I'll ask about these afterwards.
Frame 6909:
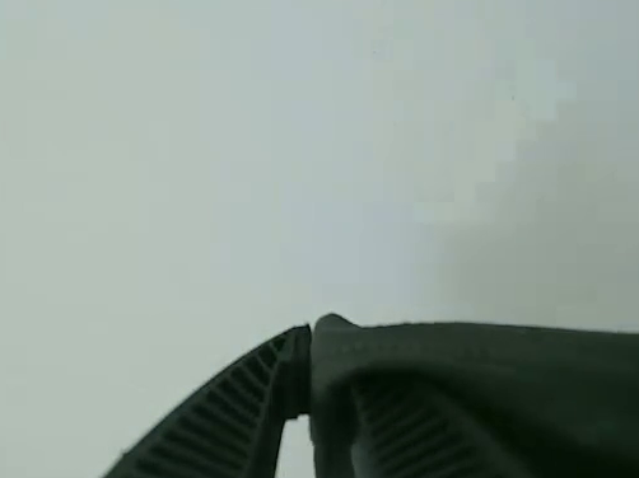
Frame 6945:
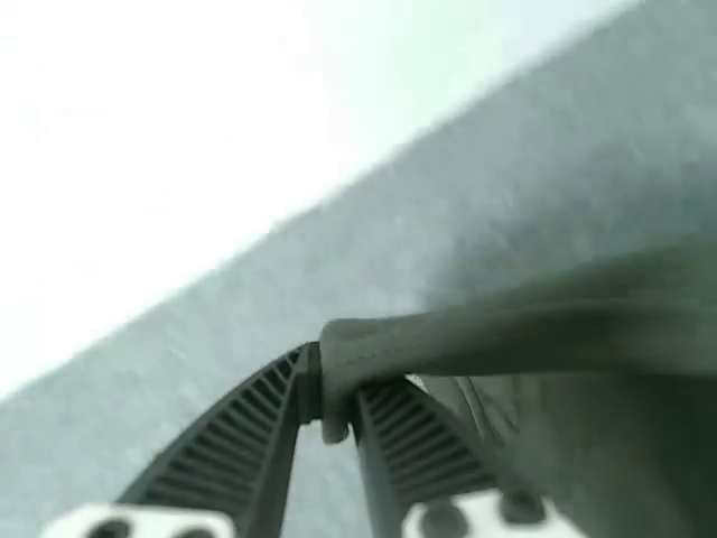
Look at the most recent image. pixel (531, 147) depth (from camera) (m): 0.335
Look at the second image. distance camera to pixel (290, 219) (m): 0.405
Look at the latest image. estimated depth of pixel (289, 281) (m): 0.387
